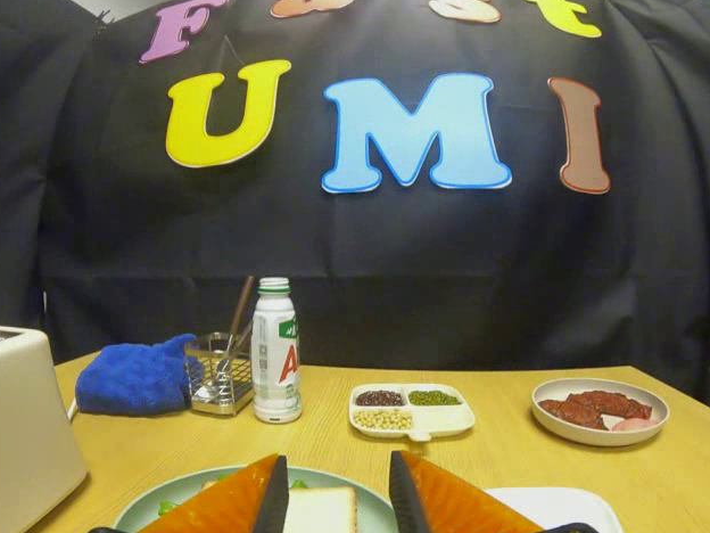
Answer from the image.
**Question:** Not the pixel distance, the real one: how far is the spot at (298, 404) from the spot at (486, 270)?
a. 206.1 cm
b. 73.1 cm
c. 43.5 cm
d. 122.7 cm
**Answer:** c

**Question:** What is the depth value of the spot at (456, 191)?
a. 25.2 cm
b. 66.7 cm
c. 41.0 cm
**Answer:** b

**Question:** Measure the straight-line distance from the spot at (456, 191) to the spot at (193, 235).
a. 33.5 cm
b. 86.3 cm
c. 53.8 cm
d. 138.4 cm
**Answer:** c

**Question:** Need the camera-distance difference: the spot at (298, 404) minus the spot at (619, 500).
a. 12.6 cm
b. 49.4 cm
c. 24.9 cm
**Answer:** c

**Question:** What's the depth to the spot at (506, 133)?
a. 65.2 cm
b. 42.6 cm
**Answer:** a

**Question:** Find the depth of the spot at (193, 235).
a. 47.9 cm
b. 73.8 cm
**Answer:** b

**Question:** How far is the spot at (506, 133) to the spot at (302, 358)?
a. 65.3 cm
b. 29.9 cm
**Answer:** a

**Question:** From the camera, how far is the spot at (486, 270)?
a. 123.7 cm
b. 66.9 cm
**Answer:** b

